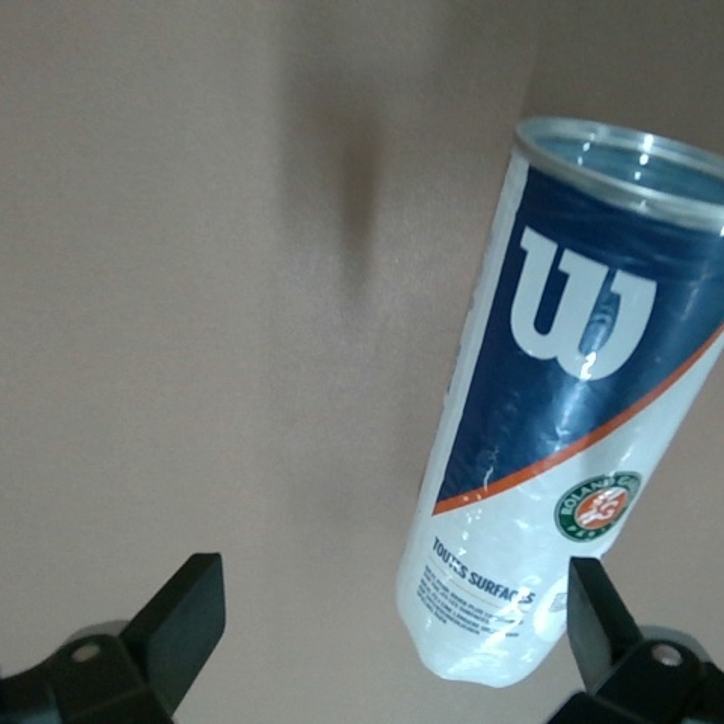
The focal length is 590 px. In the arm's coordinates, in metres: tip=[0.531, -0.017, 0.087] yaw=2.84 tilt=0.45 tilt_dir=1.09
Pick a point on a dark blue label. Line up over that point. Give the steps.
Dark blue label: pixel (578, 438)
Spot straight below the gripper: (424, 402)
Offset right in the picture ≈ 0.050 m
Offset up in the picture ≈ 0.039 m (as if seen from straight overhead; perspective puts the point's pixel below the landing spot)
Picture right, in the arm's axes = (cos(yaw), sin(yaw)) = (cos(2.84), sin(2.84)) = (-0.955, 0.297)
Picture up, in the arm's axes = (-sin(yaw), cos(yaw)) = (-0.297, -0.955)
Move = offset right · picture right + offset up · picture up = 0.050 · (-0.955, 0.297) + 0.039 · (-0.297, -0.955) = (-0.059, -0.022) m
New position = tip + move = (0.531, -0.017) + (-0.059, -0.022) = (0.472, -0.039) m
Distance to move = √((-0.059)² + (-0.022)²) = 0.063 m
Lined up before the move (within 0.02 m)? 0.063 ≥ 0.02, so no
